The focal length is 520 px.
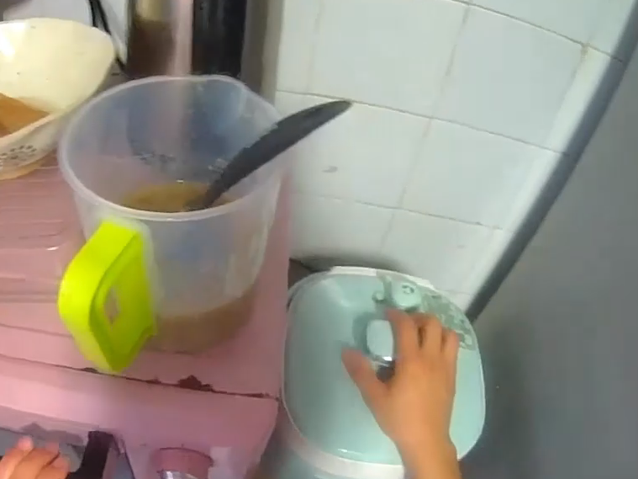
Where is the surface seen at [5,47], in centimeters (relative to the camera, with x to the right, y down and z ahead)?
(-26.4, -17.6, 37.1)

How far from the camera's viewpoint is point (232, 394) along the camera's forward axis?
0.35 m

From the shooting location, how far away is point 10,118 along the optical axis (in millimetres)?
370

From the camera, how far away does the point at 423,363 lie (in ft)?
1.58

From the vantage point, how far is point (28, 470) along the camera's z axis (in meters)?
0.29

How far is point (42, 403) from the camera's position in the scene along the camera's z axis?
0.33 meters

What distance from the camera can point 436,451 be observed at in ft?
1.43

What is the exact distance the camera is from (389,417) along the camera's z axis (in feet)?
1.49

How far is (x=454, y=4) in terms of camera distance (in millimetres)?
503

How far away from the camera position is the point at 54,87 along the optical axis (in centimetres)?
39.7
